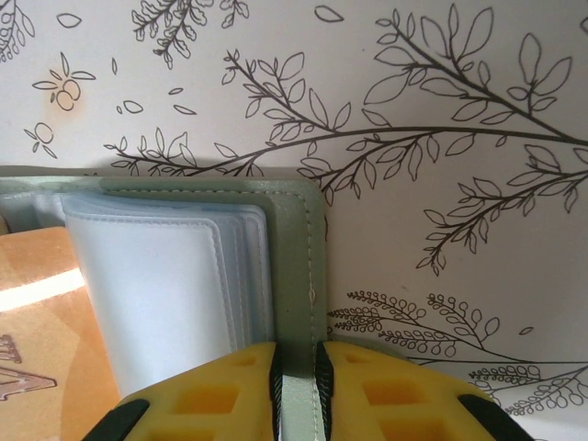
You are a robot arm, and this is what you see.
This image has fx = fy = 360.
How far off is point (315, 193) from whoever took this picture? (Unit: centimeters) About 8 centimeters.
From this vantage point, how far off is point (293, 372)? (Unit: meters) I'd estimate 0.10 meters.
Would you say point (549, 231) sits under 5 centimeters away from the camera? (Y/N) N
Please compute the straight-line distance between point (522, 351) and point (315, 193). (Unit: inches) They're about 2 inches apart.
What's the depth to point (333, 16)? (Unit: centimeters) Point (333, 16) sits about 7 centimeters away.
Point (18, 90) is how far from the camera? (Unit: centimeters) Depth: 9 centimeters.
